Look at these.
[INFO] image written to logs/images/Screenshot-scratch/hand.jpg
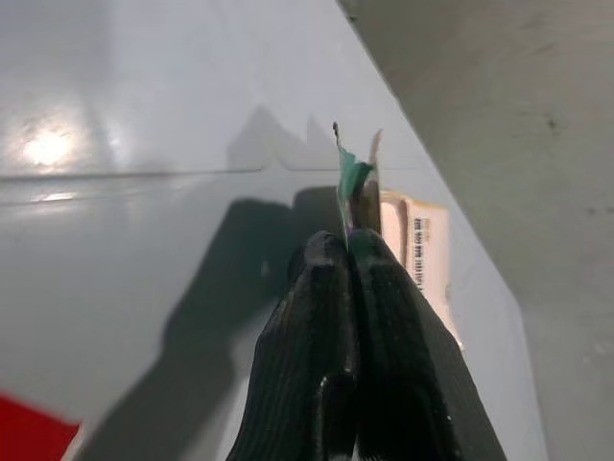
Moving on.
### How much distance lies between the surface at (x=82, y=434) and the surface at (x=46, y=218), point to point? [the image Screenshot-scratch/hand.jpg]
0.043m.

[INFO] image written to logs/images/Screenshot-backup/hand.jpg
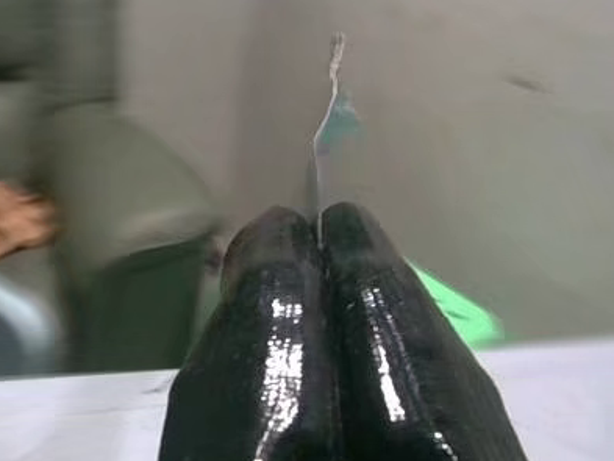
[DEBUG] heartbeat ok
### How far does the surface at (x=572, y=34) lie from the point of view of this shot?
0.815m.

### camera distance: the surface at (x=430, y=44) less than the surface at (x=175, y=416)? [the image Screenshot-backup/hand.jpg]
No.

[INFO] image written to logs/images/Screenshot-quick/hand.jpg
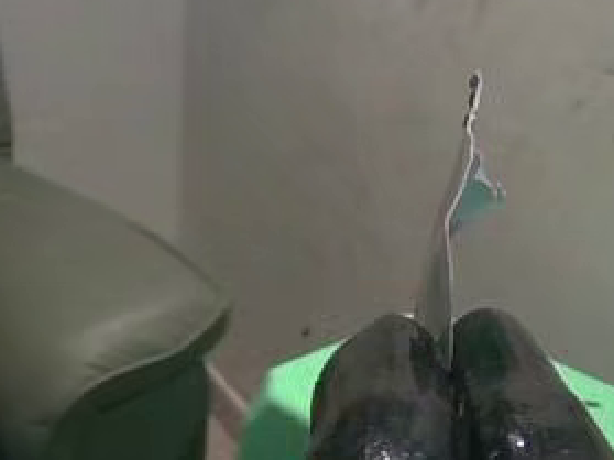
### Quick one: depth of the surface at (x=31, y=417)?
0.823m.

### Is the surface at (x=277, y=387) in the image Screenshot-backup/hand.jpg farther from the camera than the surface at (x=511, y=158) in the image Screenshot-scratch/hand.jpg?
No.

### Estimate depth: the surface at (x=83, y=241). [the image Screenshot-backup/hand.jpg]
0.885m.

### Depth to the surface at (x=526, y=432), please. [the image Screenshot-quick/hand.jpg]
0.069m.

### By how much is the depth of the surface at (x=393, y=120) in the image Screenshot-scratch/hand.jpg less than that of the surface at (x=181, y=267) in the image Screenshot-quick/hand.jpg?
0.661m.

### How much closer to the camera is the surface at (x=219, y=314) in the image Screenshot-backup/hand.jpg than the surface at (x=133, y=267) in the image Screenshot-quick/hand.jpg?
0.872m.

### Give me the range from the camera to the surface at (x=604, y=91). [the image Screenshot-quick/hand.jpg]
0.855m.

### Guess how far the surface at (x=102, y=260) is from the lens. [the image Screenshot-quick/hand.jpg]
0.950m.

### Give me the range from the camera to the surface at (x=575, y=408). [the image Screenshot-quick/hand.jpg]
0.074m.

